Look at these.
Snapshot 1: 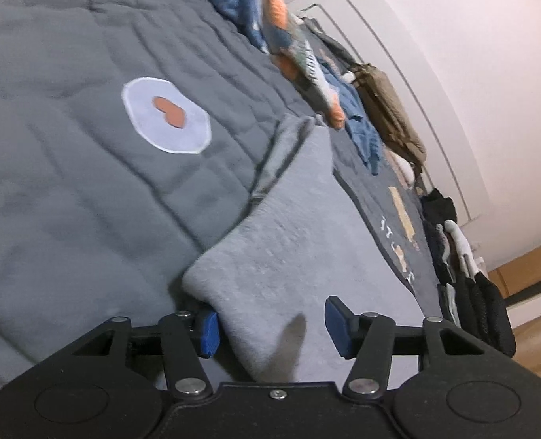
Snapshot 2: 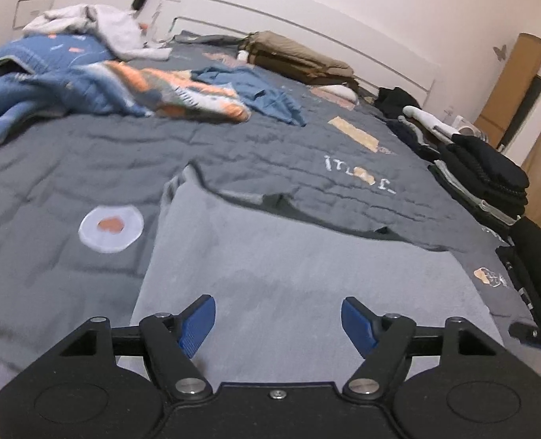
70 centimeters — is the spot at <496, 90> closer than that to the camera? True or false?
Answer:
False
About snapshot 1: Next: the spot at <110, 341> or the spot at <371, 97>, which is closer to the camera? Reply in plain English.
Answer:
Of the spot at <110, 341> and the spot at <371, 97>, the shallower in depth is the spot at <110, 341>.
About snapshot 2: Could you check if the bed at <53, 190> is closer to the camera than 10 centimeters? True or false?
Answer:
False
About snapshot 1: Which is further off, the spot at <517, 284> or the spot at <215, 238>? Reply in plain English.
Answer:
Ranking the spot at <517, 284> and the spot at <215, 238> by depth, the farther comes out as the spot at <517, 284>.
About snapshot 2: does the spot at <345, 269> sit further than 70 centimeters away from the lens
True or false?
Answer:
False
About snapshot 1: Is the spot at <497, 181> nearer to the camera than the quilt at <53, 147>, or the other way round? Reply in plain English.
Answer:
Comparing the quilt at <53, 147> and the spot at <497, 181>, the smaller distance from the camera belongs to the quilt at <53, 147>.
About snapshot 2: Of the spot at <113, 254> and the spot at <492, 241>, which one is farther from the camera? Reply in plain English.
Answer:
Between the spot at <492, 241> and the spot at <113, 254>, the object deeper in the scene is the spot at <492, 241>.
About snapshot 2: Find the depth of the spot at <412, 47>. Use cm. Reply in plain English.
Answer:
From the lens, the spot at <412, 47> is about 159.4 centimeters away.
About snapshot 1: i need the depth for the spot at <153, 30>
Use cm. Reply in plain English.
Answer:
The distance from the camera to the spot at <153, 30> is 19.5 centimeters.
